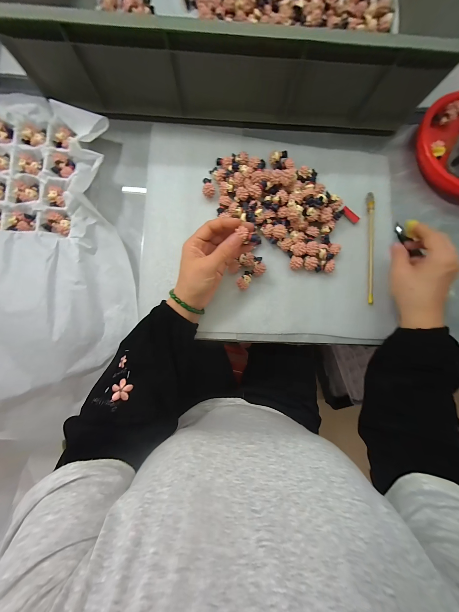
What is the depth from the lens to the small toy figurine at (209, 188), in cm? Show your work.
Opposite edges: (208, 179), (208, 198)
Actual size parallel to the image plane ≈ 3.1 cm
Size in pixels = 198 - 179 = 19 px
Focal length ≈ 220 px
Depth = focal length × actual size / size in pixels = 220 × 3.1 / 19 = 35.9 cm
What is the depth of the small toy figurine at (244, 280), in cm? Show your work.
Opposite edges: (248, 271), (239, 289)
Actual size parallel to the image plane ≈ 3.1 cm
Size in pixels = √((248 - 239)² + (289 - 271)²) = 20 px
Depth = focal length × actual size / size in pixels = 220 × 3.1 / 20 = 34.1 cm
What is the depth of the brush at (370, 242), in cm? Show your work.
Opposite edges: (370, 192), (370, 305)
Actual size parallel to the image plane ≈ 18.0 cm
Size in pixels = 305 - 192 = 113 px
Depth = focal length × actual size / size in pixels = 220 × 18.0 / 113 = 35.0 cm
